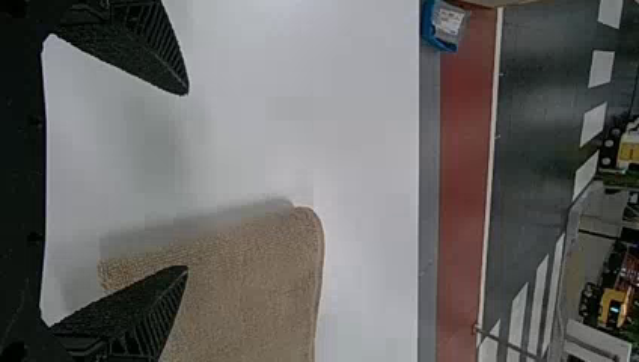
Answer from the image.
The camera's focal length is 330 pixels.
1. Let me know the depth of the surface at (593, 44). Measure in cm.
490.1cm
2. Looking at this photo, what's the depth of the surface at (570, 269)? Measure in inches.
228.3in
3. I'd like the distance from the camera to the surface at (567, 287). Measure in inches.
231.2in
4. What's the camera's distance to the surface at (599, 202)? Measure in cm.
675.5cm
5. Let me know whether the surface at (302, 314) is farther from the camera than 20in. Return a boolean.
false
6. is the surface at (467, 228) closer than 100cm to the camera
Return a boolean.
false
